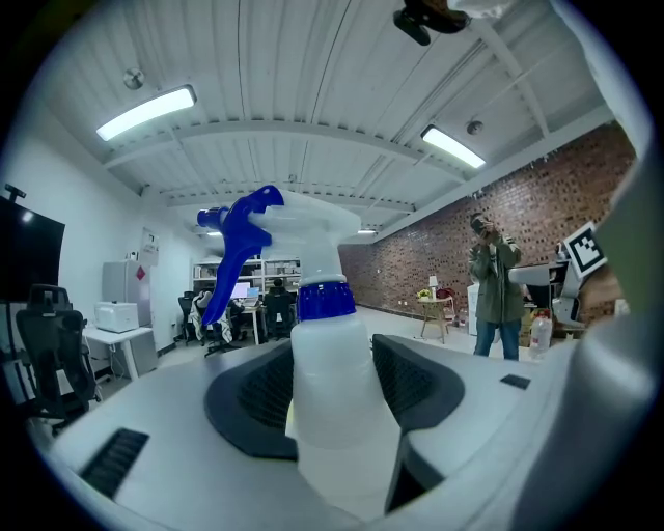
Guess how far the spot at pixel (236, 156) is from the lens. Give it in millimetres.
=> about 1666mm
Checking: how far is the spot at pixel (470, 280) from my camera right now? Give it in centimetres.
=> about 226.2cm
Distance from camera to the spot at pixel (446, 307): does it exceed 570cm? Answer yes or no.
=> no
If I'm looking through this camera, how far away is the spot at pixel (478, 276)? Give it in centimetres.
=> about 93.3cm
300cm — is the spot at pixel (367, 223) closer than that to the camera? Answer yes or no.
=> no
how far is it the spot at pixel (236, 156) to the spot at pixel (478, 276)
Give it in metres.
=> about 2.960m
